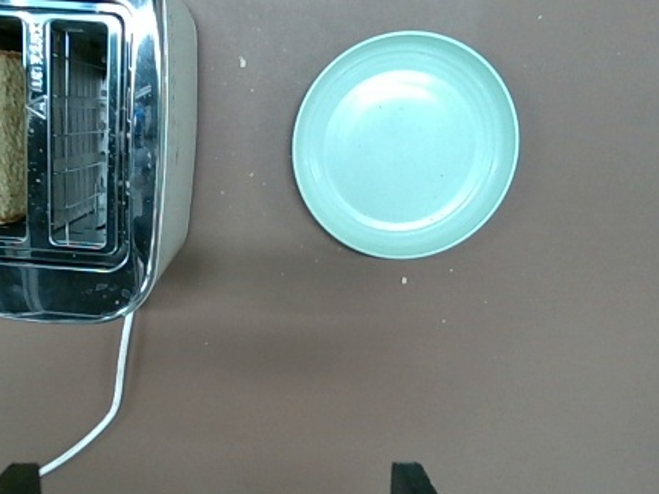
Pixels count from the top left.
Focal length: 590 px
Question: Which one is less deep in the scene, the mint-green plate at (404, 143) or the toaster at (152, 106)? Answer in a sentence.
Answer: Looking at the mint-green plate at (404, 143) and the toaster at (152, 106), what sits nearer the lens is the toaster.

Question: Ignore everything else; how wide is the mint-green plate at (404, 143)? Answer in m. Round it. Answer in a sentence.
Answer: The real width of the mint-green plate at (404, 143) is roughly 0.20 m.

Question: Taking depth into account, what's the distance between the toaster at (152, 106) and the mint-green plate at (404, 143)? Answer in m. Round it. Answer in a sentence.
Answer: The toaster at (152, 106) and the mint-green plate at (404, 143) are 0.26 m apart.

